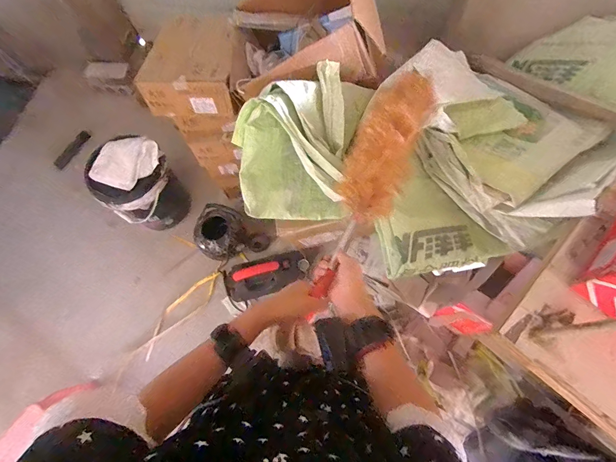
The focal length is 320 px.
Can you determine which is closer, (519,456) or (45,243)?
(519,456)

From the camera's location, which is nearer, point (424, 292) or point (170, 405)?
point (170, 405)

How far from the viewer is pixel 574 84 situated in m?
1.104

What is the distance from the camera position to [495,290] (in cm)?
104.2

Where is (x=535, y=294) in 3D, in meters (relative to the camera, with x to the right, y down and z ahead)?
(0.463, 0.130, 0.663)

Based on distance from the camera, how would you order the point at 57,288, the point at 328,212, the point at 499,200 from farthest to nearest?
the point at 57,288 → the point at 328,212 → the point at 499,200

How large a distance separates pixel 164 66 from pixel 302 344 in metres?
1.068

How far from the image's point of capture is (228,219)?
4.593 feet

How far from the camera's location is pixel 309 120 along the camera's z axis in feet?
2.666

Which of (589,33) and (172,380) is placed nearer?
(172,380)

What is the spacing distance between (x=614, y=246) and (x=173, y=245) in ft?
5.081

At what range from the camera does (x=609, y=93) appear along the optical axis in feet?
3.458

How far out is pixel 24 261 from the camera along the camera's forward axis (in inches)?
63.85

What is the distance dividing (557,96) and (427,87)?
0.529 m

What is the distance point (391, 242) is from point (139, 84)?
0.957 metres

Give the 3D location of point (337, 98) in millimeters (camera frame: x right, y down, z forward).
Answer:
(78, -353, 867)

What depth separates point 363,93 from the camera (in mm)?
948

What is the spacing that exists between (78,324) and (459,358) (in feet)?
5.633

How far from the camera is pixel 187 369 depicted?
1.345 feet

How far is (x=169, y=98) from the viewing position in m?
1.073

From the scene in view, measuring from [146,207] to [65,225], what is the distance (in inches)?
28.40

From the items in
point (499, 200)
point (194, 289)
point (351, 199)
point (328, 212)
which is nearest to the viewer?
point (351, 199)

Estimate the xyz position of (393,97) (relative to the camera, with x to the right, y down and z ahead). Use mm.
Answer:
(219, -342, 834)
